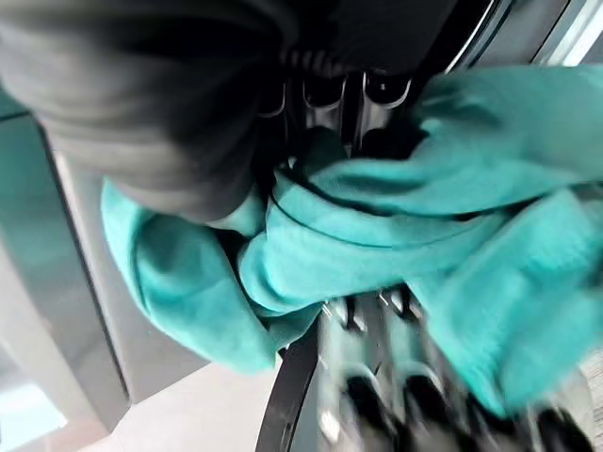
Between the surface at 528,110 and the surface at 530,37, the distance is 8 centimeters.
Measured from the camera, the surface at 298,36 is 7 centimeters away.
The surface at 411,423 has a depth from the camera of 8 centimeters.
Between the surface at 26,247 and the surface at 229,187, the nearer to the camera turns out to be the surface at 229,187.
From the viewpoint of this photo, the surface at 580,339 is 7 centimeters away.
Of the two, the surface at 528,110 and the surface at 530,37, the farther is the surface at 530,37.
Taking depth into account, the surface at 298,36 and the surface at 229,187 are 4 centimeters apart.
